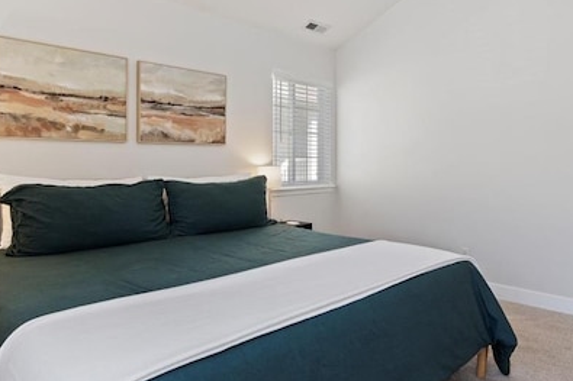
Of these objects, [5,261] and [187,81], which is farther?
[187,81]

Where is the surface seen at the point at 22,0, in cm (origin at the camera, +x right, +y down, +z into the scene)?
(-170, -123, 274)

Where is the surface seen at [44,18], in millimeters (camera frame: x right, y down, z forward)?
(-1607, -1159, 2829)

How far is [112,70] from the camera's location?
10.2 feet

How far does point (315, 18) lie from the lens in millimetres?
4006

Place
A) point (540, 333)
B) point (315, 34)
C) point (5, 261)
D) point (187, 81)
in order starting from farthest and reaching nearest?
point (315, 34) > point (187, 81) > point (540, 333) > point (5, 261)

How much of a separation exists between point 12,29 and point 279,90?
2.29 meters

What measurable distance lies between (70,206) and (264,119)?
2.12 m

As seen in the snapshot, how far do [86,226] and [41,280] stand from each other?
65 cm

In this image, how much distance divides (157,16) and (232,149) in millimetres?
1282

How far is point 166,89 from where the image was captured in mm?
3404

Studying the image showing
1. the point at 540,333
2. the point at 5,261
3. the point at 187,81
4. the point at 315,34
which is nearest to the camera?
the point at 5,261

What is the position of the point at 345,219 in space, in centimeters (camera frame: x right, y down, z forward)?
(69, 32, 477)

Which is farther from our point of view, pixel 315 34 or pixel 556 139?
pixel 315 34

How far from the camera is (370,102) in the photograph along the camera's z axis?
14.4 feet

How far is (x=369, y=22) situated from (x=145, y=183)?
9.46 feet

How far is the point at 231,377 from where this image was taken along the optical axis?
1.18m

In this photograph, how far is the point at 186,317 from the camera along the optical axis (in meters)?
1.35

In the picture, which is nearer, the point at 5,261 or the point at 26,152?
the point at 5,261

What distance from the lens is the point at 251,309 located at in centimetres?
143

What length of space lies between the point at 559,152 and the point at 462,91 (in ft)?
3.14

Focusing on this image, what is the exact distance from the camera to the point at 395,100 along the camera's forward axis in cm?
414

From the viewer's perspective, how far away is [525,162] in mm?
3298
